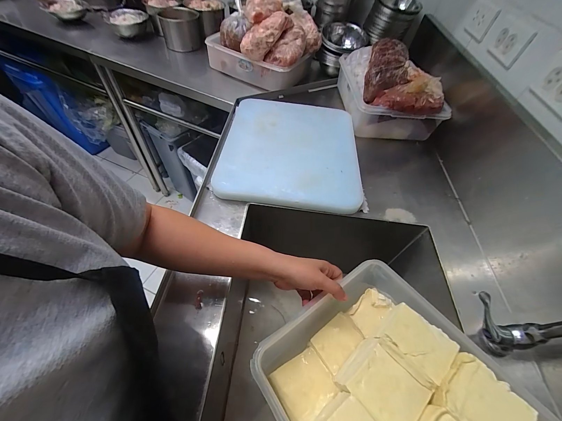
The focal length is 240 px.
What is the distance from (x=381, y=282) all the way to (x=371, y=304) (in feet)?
0.147

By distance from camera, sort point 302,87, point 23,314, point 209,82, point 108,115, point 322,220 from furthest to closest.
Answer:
1. point 108,115
2. point 209,82
3. point 302,87
4. point 322,220
5. point 23,314

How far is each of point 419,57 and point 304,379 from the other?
1170 millimetres

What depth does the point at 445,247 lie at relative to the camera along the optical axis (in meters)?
0.538

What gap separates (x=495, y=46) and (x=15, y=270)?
929 millimetres

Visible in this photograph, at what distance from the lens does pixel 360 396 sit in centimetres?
27.6

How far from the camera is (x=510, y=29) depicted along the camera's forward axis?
545 mm

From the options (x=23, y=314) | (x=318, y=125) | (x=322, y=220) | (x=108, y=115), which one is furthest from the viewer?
(x=108, y=115)

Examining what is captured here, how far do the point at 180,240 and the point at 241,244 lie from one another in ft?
0.269

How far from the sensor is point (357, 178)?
0.584 meters

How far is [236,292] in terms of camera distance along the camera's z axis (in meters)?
0.668

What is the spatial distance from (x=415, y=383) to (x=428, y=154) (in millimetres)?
630

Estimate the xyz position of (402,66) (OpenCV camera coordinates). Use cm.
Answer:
(34.5, -40.9, 67.4)

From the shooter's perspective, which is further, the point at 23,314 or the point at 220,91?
the point at 220,91

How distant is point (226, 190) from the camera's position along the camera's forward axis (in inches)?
20.81

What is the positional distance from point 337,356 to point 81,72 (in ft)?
6.126

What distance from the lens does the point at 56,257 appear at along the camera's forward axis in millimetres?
159

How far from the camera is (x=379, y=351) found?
1.014 feet

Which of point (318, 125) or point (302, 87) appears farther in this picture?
point (302, 87)

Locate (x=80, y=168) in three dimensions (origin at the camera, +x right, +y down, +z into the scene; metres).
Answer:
(-0.171, -0.036, 0.202)

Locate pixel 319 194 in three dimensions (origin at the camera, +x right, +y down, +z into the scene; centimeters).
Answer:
(8.5, -3.5, 52.0)

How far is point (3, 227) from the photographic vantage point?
0.137m
